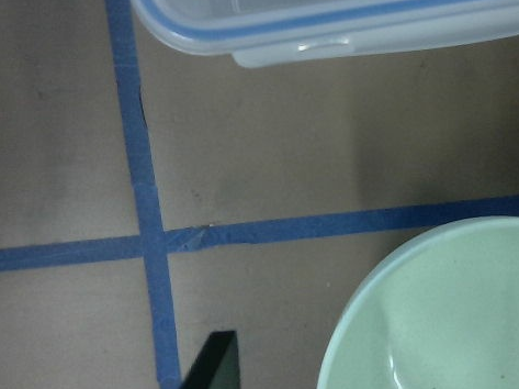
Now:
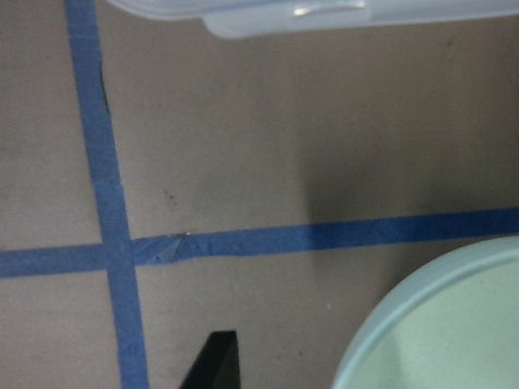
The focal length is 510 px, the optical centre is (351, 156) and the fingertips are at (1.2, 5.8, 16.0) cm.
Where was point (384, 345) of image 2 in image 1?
[372, 313]
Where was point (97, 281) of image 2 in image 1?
[135, 267]
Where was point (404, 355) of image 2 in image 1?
[390, 322]
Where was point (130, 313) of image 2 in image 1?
[162, 294]
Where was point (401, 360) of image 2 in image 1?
[388, 328]
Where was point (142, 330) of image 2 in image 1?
[172, 307]
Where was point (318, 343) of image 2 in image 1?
[320, 316]
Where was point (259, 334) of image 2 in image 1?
[270, 310]
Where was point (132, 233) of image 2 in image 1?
[164, 226]
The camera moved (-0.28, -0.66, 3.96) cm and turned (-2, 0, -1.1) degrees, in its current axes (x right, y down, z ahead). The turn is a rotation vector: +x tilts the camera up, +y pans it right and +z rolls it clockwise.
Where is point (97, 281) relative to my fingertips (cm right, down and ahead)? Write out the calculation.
In image 1: (135, 267)
Lens distortion: small
With the camera's turn undone = (135, 267) rotated by (2, 0, 1.1) degrees = (135, 244)
Shift in x = 135 - 97 = 38 px
Pixels from centre = 135 - 351 = -216 px
Depth = (focal length * move right - pixels from centre * move ahead) / shift = (510 * (-0.28) - (-216) * 3.96) / 38 = (-142.8 - (-855.36)) / 38 = 712.56 / 38 = 18.8 cm
Right of the camera = (x - centre x) * depth / focal length = (97 - 351) * 18.8 / 510 = -9.4 cm
Down from the camera = (y - centre y) * depth / focal length = (281 - 156) * 18.8 / 510 = 4.6 cm
Offset = (right, down, depth) - fingertips = (-9.4, 4.6, 18.8) - (1.2, 5.8, 16.0) = (-10.6, -1.2, 2.8) cm
Between the fingers? no
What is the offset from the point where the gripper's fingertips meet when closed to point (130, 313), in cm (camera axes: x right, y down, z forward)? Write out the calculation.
In image 1: (162, 294)
Lens distortion: small
With the camera's turn undone = (162, 294) rotated by (2, 0, 1.1) degrees = (161, 271)
Shift in y = 271 - 313 = -42 px
Pixels from centre = 271 - 156 = 115 px
Depth = (focal length * move down - pixels from centre * move ahead) / shift = (510 * (-0.66) - 115 * 3.96) / (-42) = (-336.6 - 455.4) / (-42) = -792 / (-42) = 18.9 cm
Right of the camera = (x - centre x) * depth / focal length = (130 - 351) * 18.9 / 510 = -8.2 cm
Down from the camera = (y - centre y) * depth / focal length = (313 - 156) * 18.9 / 510 = 5.8 cm
Offset = (right, down, depth) - fingertips = (-8.2, 5.8, 18.9) - (1.2, 5.8, 16.0) = (-9.4, 0.0, 2.9) cm
Between the fingers? no
